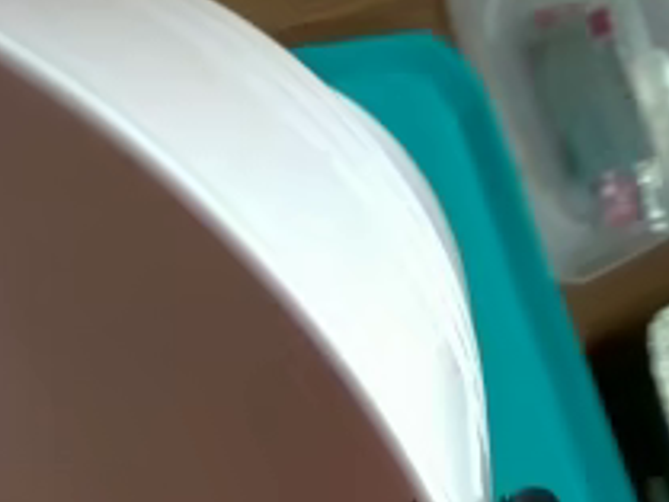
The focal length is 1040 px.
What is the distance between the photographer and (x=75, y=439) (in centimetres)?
15.9

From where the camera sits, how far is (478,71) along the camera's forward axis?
0.540m

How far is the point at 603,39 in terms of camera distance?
0.495 m

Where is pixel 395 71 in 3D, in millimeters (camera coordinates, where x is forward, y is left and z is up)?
(501, -30, 87)

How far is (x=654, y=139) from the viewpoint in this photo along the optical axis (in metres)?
0.488

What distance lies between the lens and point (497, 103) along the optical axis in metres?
0.540

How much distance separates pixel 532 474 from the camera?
1.657 ft

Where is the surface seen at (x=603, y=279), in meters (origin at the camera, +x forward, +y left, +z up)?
(0.591, -0.156, -0.017)

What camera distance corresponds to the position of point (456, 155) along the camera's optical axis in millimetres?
522

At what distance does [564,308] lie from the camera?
530 mm

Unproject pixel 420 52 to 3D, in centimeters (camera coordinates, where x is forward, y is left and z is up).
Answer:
(50.4, -4.3, 9.8)

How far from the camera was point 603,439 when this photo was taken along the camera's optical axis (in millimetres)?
529
